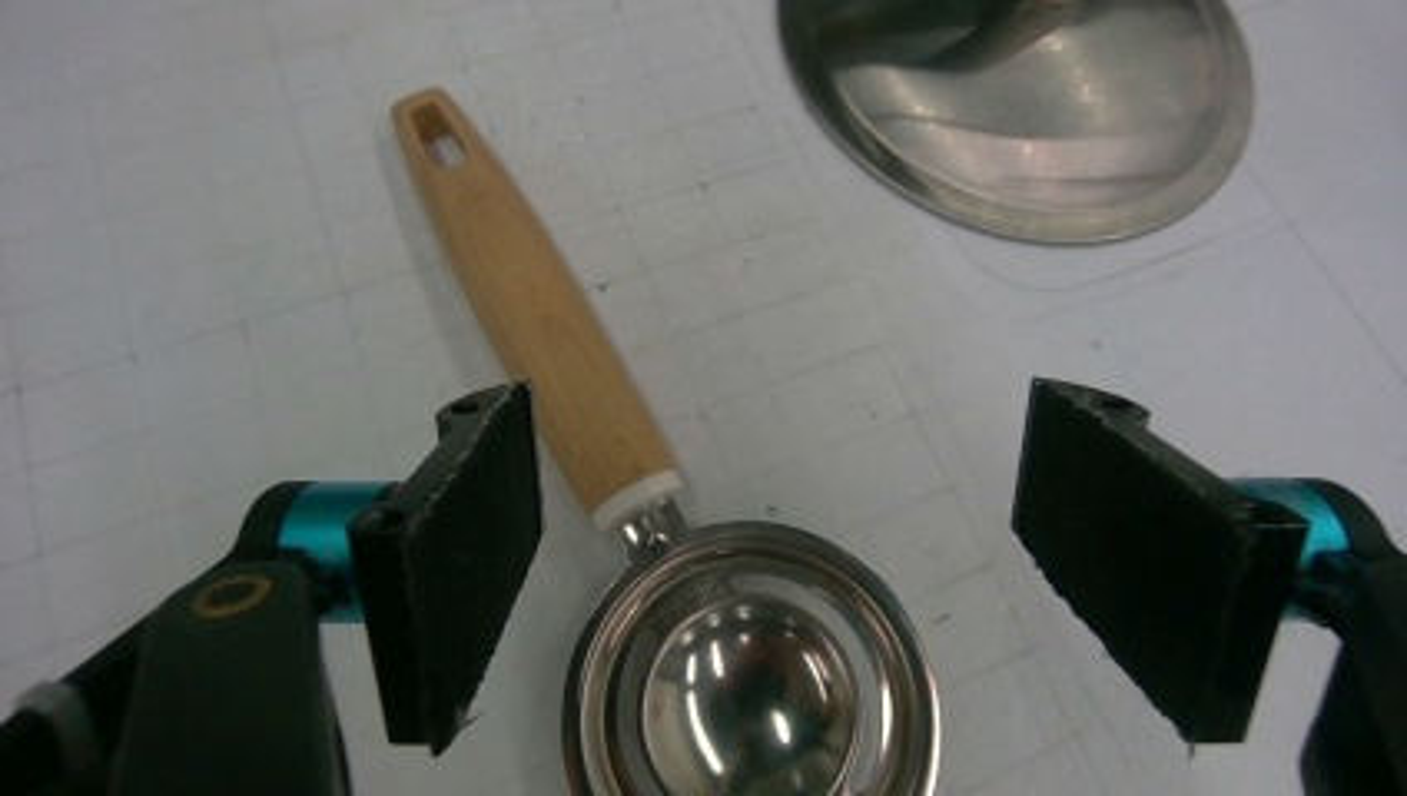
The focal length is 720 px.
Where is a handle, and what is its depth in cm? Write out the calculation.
Location: (608, 446)
Edges: (485, 325), (572, 277)
Size in pixels = sqrt((572 - 485)^2 + (325 - 277)^2) = 99 px
Actual size: about 2.2 cm
Depth = focal length * actual size / size in pixels = 720 * 2.2 / 99 = 16.0 cm
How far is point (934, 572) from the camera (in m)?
0.165
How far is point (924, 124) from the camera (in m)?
0.202
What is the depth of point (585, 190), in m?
0.191
